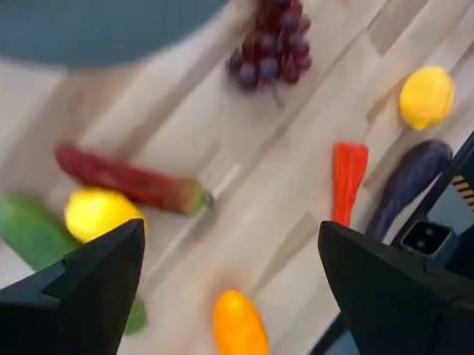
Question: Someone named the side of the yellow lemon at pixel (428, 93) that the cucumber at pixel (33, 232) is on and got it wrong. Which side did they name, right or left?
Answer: Right.

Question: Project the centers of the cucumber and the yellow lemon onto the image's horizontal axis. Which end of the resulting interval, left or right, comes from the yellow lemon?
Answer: Right.

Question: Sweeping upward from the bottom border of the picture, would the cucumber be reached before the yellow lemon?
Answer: Yes.

